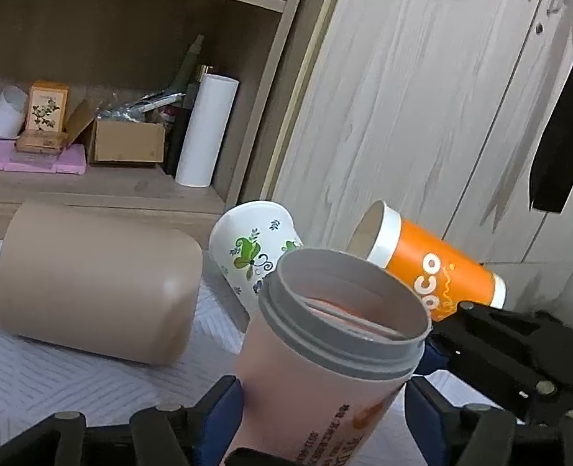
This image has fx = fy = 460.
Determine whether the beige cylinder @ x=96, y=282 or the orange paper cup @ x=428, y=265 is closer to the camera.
the beige cylinder

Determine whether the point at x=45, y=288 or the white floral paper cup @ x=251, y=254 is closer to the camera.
the point at x=45, y=288

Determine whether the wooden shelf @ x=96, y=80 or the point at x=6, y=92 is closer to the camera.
the point at x=6, y=92

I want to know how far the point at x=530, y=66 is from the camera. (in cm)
~73.5 cm

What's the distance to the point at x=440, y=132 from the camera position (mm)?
~728 mm

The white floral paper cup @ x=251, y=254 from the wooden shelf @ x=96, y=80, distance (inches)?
~25.5 in

